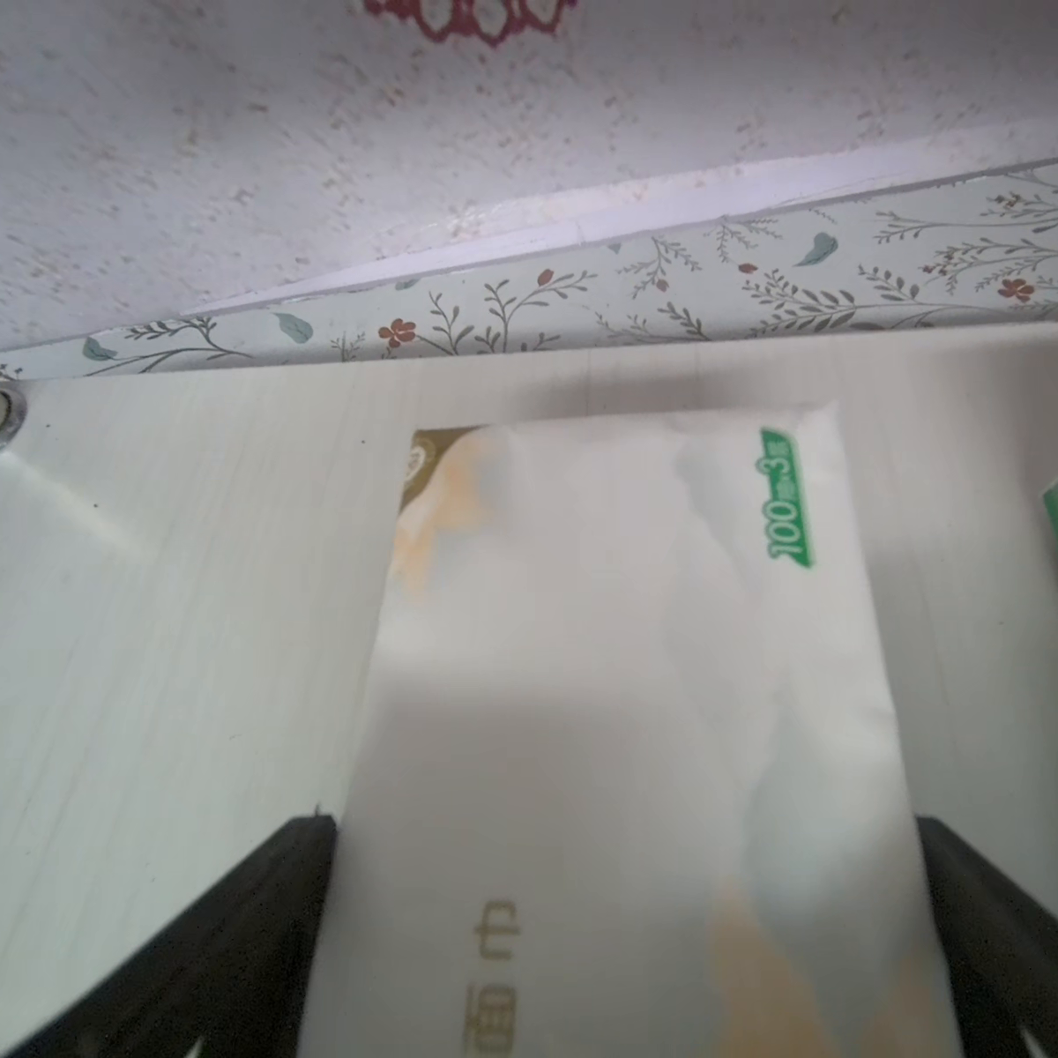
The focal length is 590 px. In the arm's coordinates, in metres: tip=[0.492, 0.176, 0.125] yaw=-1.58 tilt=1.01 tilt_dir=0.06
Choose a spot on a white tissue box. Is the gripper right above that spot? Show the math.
White tissue box: at (623, 641)
Where the gripper would land: (637, 868)
Gap right in the picture ≈ 0.003 m
Gap up in the picture ≈ 0.028 m
Picture right, in the arm's axes = (cos(yaw), sin(yaw)) = (cos(-1.58), sin(-1.58)) = (-0.009, -1.000)
Picture up, in the arm's axes = (-sin(yaw), cos(yaw)) = (1.000, -0.009)
Move = gap right × picture right + gap up × picture up = 0.003 × (-0.009, -1.000) + 0.028 × (1.000, -0.009) = (0.028, -0.003) m
Target = tip + move = (0.492, 0.176) + (0.028, -0.003) = (0.520, 0.173) m
Distance to move = √(0.028² + (-0.003)²) = 0.028 m
Lined up (within 0.02 m)? 0.028 ≥ 0.02, so no
